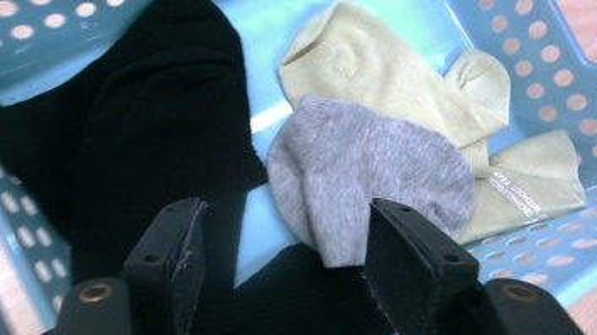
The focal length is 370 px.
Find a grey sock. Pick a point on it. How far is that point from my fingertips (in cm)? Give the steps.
Where the fingertips would meet: at (281, 227), depth ≈ 11.4 cm
Grey sock: at (354, 156), depth ≈ 18.8 cm
Forward = object depth − fingertip depth = 18.8 − 11.4 = 7.4 cm
Right of the fingertips ≈ 4.3 cm
Down from the fingertips ≈ -3.1 cm
Total distance = √(forward² + right² + down²) = √(7.4² + 4.3² + (-3.1)²) = 9.1 cm
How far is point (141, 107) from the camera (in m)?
0.173
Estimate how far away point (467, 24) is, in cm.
22.6
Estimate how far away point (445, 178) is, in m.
0.197
